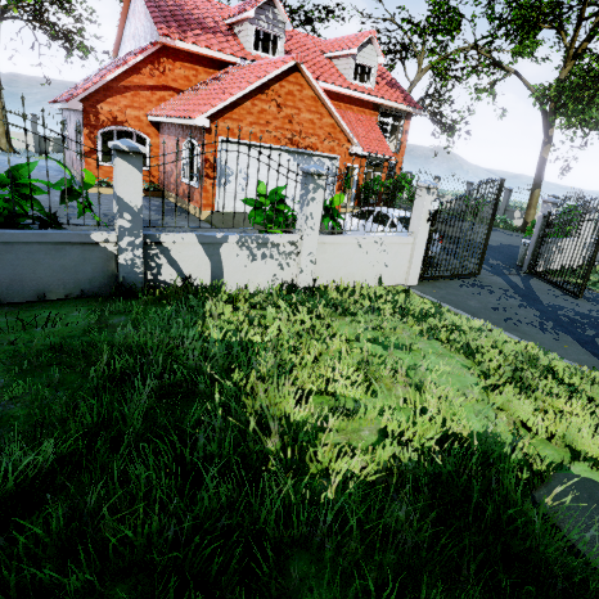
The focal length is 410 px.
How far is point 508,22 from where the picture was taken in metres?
23.5

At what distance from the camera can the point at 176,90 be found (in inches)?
734

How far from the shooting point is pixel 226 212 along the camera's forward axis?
50.3ft

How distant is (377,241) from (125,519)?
771 cm

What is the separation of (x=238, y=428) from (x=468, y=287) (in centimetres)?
901

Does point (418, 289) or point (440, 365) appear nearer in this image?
point (440, 365)

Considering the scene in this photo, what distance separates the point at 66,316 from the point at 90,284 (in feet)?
3.13

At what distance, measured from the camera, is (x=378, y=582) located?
2.63 meters

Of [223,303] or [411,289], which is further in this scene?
[411,289]

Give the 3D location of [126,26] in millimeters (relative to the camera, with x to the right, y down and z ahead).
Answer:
(-9152, -14753, 23134)

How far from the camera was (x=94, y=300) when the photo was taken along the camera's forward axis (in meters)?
6.64

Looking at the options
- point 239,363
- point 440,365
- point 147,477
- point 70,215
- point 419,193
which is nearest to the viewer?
point 147,477

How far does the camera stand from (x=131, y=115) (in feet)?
59.7

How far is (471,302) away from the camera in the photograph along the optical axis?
31.5ft

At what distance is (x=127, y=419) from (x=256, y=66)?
52.4 ft

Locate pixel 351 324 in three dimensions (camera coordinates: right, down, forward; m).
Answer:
(0.89, 0.40, 6.70)

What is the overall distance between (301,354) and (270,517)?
2416 mm

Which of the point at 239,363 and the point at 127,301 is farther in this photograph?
the point at 127,301

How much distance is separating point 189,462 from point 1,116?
103 feet

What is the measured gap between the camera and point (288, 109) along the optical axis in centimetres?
1518

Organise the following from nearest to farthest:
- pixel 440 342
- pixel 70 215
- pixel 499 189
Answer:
1. pixel 440 342
2. pixel 499 189
3. pixel 70 215

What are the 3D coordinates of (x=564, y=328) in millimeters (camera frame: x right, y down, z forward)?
(5938, 640, 8583)

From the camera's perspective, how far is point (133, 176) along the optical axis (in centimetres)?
638
